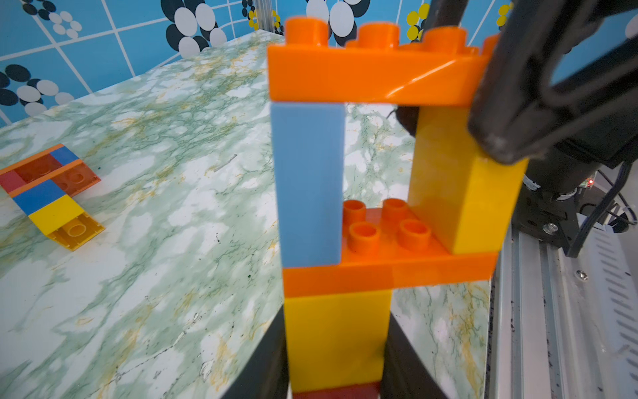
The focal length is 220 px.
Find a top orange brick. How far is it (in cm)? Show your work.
Pixel: (430, 72)
Endpoints: (268, 58), (486, 65)
Span in pixels = sqrt((486 - 268)^2 + (65 - 58)^2) = 218 px
True span: about 4.7 cm
Depth = focal length * true span / span in pixels = 220 * 4.7 / 218 = 4.7 cm
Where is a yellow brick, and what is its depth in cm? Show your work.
Pixel: (335, 326)
Endpoints: (287, 345), (386, 337)
Span in pixels = sqrt((386 - 287)^2 + (345 - 337)^2) = 99 px
True span: about 3.1 cm
Depth = focal length * true span / span in pixels = 220 * 3.1 / 99 = 6.9 cm
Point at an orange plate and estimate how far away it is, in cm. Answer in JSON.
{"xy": [397, 268], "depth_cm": 6.2}
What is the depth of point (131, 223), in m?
0.256
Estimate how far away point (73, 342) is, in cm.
18.4
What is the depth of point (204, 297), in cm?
21.1
